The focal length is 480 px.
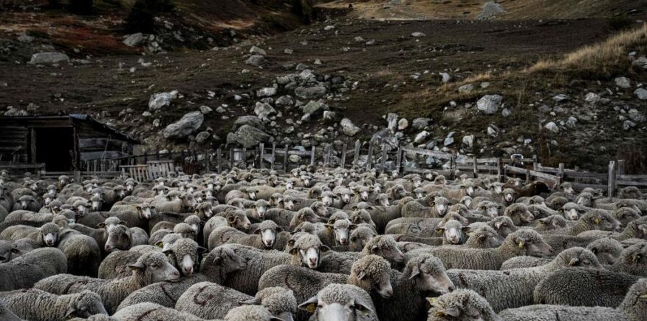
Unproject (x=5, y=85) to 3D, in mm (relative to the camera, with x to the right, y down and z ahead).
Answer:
(-24467, -5766, 35762)

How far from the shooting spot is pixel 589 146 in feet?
74.7

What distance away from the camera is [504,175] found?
62.6ft

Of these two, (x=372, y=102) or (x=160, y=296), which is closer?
(x=160, y=296)

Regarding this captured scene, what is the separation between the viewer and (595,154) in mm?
22198

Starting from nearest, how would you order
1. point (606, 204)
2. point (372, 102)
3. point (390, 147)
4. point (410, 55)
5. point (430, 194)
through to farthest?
point (606, 204), point (430, 194), point (390, 147), point (372, 102), point (410, 55)

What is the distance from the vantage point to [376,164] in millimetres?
26353

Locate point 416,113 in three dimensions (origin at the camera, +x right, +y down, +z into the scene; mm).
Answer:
(5799, -2926, 29928)

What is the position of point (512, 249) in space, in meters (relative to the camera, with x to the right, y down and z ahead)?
(2.73, 1.29, 7.06)

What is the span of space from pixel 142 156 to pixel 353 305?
24.2 metres

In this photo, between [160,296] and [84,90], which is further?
[84,90]

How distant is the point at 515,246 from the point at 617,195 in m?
9.28

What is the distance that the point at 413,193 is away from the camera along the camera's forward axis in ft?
50.4

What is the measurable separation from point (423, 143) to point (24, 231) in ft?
69.7

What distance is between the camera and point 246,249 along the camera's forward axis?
7091 mm

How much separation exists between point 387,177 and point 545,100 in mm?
12134

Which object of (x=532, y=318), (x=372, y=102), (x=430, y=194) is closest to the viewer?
(x=532, y=318)

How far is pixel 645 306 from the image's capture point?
4.64 meters

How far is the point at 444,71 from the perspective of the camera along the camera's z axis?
3834cm

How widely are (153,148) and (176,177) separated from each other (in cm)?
938

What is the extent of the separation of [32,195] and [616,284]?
14.4 m

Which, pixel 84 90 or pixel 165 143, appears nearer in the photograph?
pixel 165 143

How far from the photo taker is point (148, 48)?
173 feet
